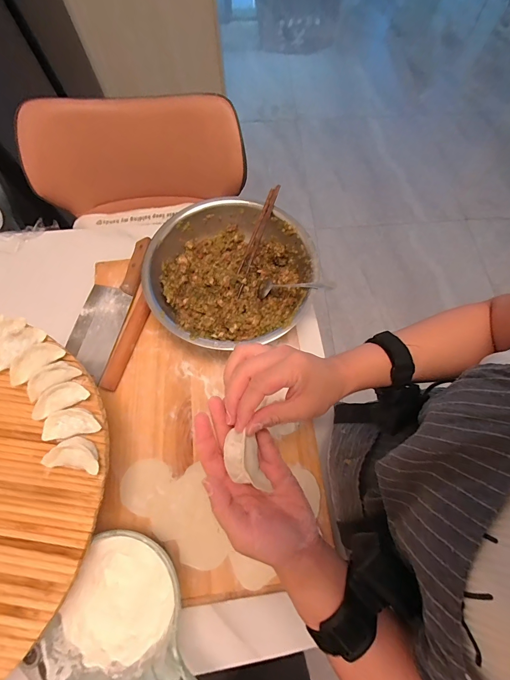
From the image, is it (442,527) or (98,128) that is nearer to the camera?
(442,527)

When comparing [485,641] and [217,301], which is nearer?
[485,641]

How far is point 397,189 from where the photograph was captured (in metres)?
1.577

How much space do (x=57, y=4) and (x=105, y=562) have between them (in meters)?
1.649

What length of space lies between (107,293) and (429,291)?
1.377m

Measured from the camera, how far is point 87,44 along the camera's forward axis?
1.221 m

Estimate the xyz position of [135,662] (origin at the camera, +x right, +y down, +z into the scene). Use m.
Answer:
(-0.142, 0.385, 0.390)

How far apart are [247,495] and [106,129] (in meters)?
0.727

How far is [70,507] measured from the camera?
38.4 cm

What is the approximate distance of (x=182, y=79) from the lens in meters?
1.452

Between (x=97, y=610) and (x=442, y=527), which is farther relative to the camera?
(x=97, y=610)

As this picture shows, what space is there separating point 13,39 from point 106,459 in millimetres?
1107

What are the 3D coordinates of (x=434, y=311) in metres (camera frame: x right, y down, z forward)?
(0.815, -0.130, 1.401)

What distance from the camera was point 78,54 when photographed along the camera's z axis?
123.4 centimetres

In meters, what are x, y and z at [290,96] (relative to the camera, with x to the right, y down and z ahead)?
(0.217, -1.458, 1.871)

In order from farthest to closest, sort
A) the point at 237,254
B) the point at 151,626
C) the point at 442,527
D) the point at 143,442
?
the point at 237,254 → the point at 143,442 → the point at 151,626 → the point at 442,527

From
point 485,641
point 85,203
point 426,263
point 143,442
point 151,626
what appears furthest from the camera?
point 426,263

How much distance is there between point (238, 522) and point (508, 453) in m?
0.198

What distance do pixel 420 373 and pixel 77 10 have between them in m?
1.623

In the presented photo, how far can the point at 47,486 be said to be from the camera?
0.392 meters

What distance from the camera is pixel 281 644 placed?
451 millimetres

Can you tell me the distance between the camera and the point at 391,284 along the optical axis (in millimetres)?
1459

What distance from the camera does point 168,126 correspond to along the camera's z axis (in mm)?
647
